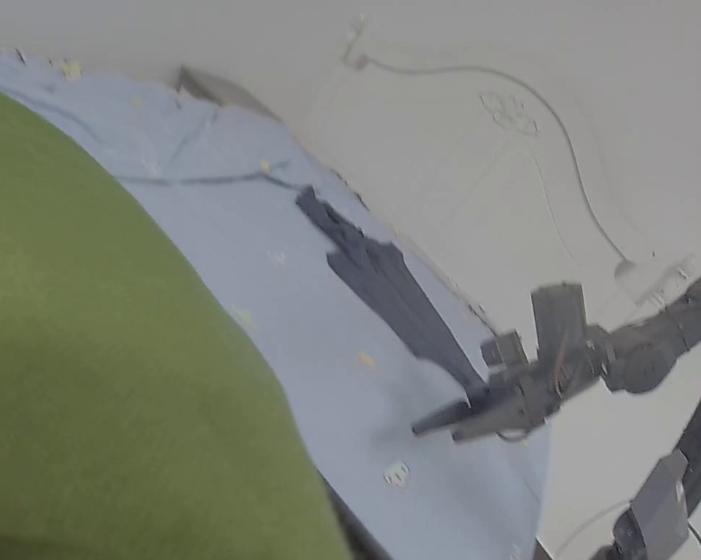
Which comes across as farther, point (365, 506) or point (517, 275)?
point (517, 275)

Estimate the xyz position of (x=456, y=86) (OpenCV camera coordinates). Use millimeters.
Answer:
(383, -642, 1205)

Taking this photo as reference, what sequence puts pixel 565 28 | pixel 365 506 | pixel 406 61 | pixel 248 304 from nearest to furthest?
pixel 365 506, pixel 248 304, pixel 565 28, pixel 406 61

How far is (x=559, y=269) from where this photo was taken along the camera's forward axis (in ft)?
3.636

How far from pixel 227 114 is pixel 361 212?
1.742 feet

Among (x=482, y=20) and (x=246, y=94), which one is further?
(x=246, y=94)

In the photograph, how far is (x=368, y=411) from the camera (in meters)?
0.536

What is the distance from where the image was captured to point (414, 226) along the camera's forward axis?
1.329 metres

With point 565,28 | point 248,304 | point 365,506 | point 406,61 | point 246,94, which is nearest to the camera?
point 365,506

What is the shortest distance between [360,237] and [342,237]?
64mm

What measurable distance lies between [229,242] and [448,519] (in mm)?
544

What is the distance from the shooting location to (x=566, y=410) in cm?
116.2

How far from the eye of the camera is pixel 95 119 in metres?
0.520

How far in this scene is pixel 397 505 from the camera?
0.437 meters

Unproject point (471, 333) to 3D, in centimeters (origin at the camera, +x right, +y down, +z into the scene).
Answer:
(34.4, 15.0, 107.4)

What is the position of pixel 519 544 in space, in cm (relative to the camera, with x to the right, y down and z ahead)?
(28.8, 41.3, 52.8)

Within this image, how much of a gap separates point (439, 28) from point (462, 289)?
91.2cm

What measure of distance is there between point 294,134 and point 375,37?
524 millimetres

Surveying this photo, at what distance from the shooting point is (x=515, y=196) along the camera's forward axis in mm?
1156

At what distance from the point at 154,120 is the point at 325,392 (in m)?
0.626

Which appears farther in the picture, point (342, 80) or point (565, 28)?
point (342, 80)

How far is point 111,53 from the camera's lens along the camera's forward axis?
1192 mm

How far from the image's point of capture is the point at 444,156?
125.6 centimetres
